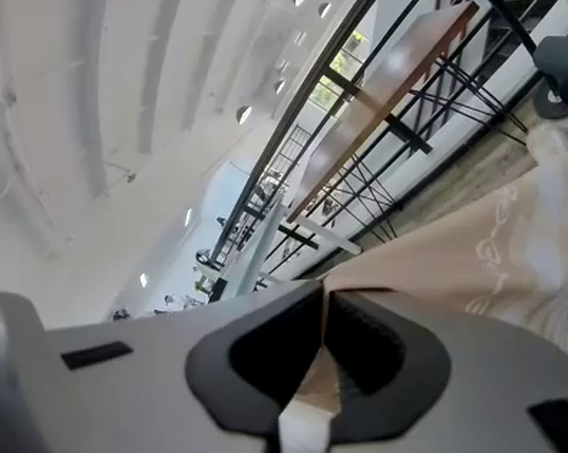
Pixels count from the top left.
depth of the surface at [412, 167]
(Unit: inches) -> 49.5in
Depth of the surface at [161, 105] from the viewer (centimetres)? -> 400.4cm
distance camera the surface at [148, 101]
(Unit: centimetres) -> 354.3cm
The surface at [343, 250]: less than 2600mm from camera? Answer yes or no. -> yes
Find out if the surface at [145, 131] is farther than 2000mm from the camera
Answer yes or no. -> yes
